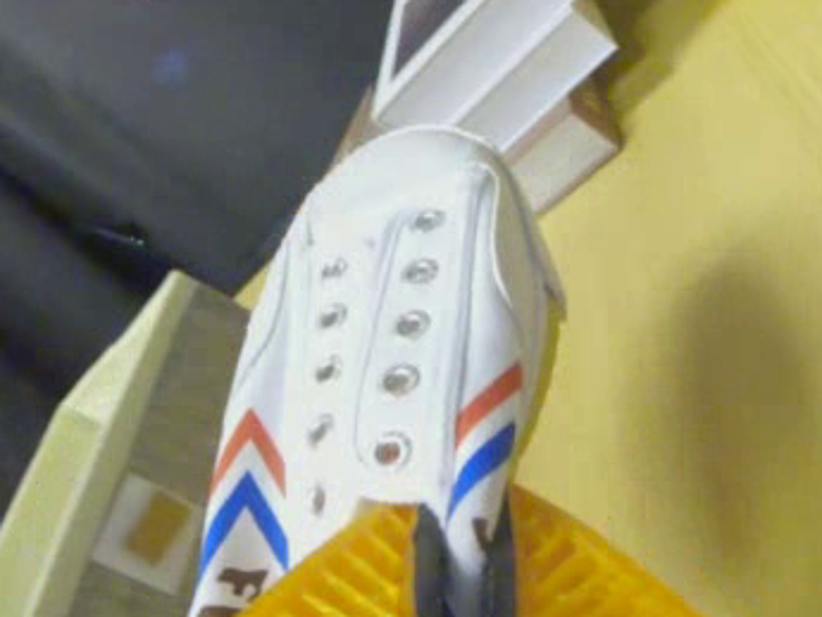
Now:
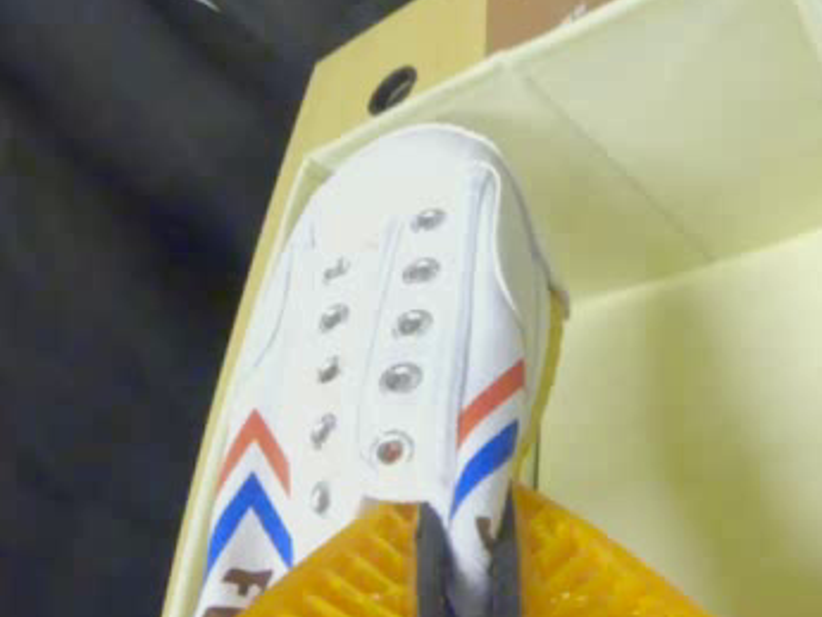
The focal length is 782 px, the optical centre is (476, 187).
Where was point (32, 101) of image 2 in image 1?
[14, 340]
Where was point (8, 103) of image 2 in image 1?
out of view
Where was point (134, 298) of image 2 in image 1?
hidden
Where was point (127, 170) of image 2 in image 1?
hidden
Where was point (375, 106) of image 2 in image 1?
hidden
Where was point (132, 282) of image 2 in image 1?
hidden
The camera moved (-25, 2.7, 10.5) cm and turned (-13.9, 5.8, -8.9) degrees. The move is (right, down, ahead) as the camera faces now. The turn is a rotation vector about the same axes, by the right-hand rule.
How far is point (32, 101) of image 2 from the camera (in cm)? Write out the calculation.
Match in image 1: (14, 340)
Lens distortion: too large to triangulate
Depth ≈ 79.8 cm
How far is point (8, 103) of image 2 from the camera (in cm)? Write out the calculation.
Match in image 1: out of view, so can't triangulate
Depth ≈ 75.6 cm
